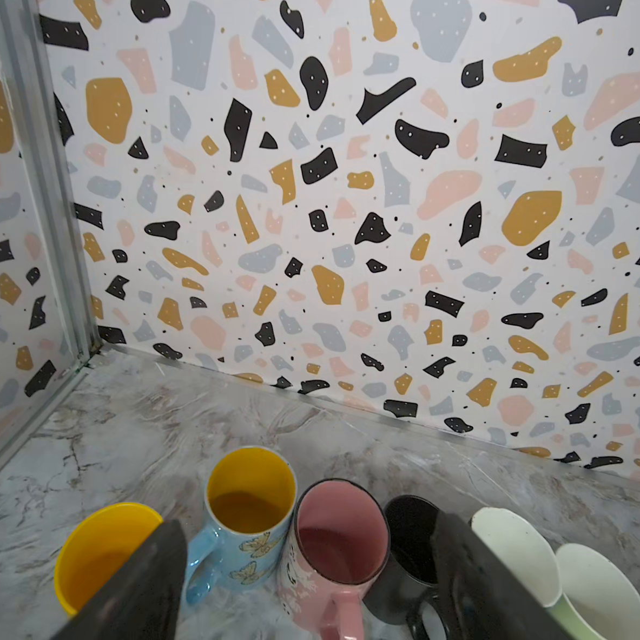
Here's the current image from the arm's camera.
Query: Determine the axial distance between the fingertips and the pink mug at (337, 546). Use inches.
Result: In the gripper's forward direction, the gap from the tips to the pink mug at (337, 546) measures 7.5 inches.
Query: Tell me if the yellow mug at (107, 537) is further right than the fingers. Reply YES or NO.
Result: NO
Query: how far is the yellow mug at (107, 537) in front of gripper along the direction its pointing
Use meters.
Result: The gripper's remaining advance to be level with the yellow mug at (107, 537) is 0.148 meters.
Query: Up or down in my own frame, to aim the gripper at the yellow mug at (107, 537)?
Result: To aim directly at the yellow mug at (107, 537), the end effector must shift, in its own frame, down.
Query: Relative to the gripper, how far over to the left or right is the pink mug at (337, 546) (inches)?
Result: I need to move sideways to line up with the pink mug at (337, 546), and the move is 1.2 inches right.
